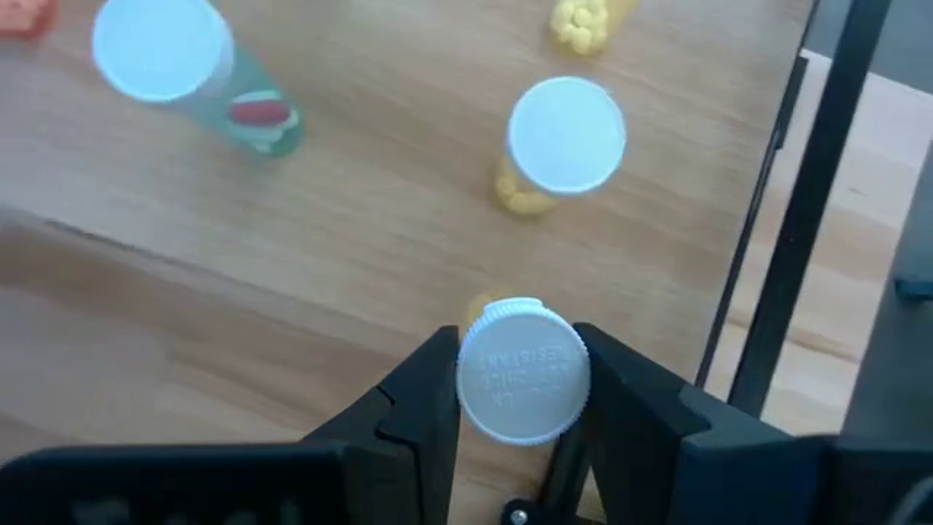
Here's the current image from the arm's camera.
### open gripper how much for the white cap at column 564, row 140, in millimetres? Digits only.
26

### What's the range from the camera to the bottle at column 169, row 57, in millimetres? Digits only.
100

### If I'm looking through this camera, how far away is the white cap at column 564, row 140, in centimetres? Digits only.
10.4

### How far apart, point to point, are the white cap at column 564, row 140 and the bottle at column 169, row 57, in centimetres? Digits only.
8.7

